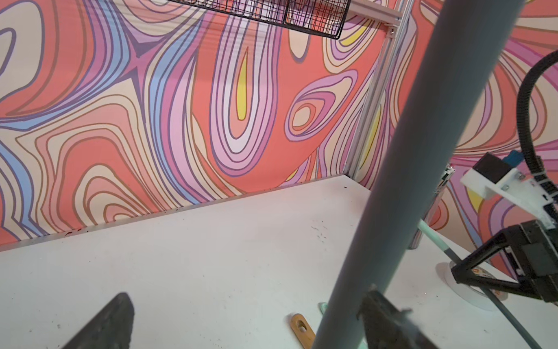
Query: The spot at pixel (x=553, y=325) is it farther from camera than the spot at pixel (x=371, y=273)? Yes or no?
Result: Yes
Query: Given the spot at pixel (x=60, y=295) and the spot at pixel (x=266, y=223), return the one farther from the camera.
Result: spot at pixel (x=266, y=223)
Query: What's the depth of the spot at pixel (x=459, y=338) in this frame, in millimeters?
Result: 478
